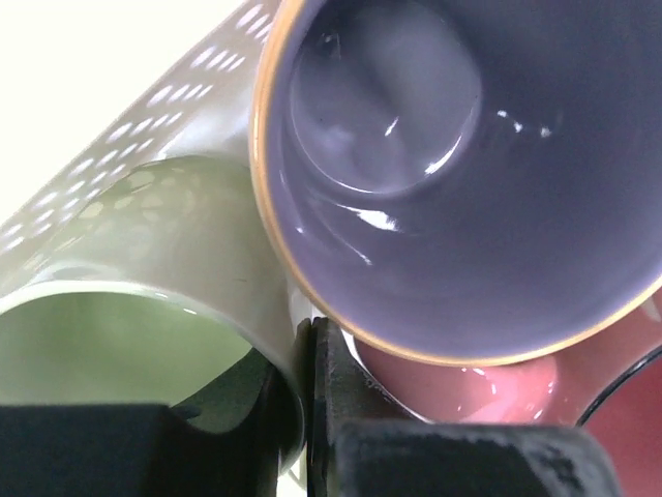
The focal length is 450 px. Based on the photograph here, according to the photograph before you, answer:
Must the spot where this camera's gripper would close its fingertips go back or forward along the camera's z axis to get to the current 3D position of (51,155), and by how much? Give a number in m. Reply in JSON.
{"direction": "forward", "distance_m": 0.034}

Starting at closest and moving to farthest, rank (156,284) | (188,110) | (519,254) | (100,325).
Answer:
(156,284)
(519,254)
(100,325)
(188,110)

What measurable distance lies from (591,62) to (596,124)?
1.4 centimetres

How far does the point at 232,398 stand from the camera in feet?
0.268

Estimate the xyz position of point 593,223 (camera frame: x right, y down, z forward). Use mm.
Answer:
(61, -6, 103)

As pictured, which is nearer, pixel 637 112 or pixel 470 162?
pixel 637 112

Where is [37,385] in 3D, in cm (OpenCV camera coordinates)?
(-8.1, 3.8, 12.1)

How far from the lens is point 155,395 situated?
139 mm

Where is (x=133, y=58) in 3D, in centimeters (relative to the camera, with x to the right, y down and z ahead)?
(-7.6, -7.3, 17.1)

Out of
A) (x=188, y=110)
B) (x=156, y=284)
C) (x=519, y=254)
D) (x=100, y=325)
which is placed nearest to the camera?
(x=156, y=284)

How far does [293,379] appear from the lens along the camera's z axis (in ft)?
0.324

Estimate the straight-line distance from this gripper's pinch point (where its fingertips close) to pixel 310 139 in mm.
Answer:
66

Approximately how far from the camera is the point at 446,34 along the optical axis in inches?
5.93

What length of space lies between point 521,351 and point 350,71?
0.365 ft

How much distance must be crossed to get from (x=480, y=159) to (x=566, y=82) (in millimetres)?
38

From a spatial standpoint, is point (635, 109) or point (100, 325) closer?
point (635, 109)

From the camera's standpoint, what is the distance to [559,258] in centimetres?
10.5

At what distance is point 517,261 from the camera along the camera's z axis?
4.39 inches

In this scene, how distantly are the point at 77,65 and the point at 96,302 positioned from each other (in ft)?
0.317

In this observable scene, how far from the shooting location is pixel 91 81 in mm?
173

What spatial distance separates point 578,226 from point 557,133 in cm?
3.0

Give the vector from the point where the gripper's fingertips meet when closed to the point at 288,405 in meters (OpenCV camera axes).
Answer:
(-0.002, 0.008, -0.051)

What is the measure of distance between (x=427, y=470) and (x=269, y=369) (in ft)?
0.231

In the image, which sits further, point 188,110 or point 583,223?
point 188,110

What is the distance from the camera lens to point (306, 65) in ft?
0.509

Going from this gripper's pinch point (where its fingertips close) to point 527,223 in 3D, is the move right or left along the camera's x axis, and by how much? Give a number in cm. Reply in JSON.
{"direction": "right", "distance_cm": 6.0}

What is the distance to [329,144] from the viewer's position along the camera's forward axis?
161 mm
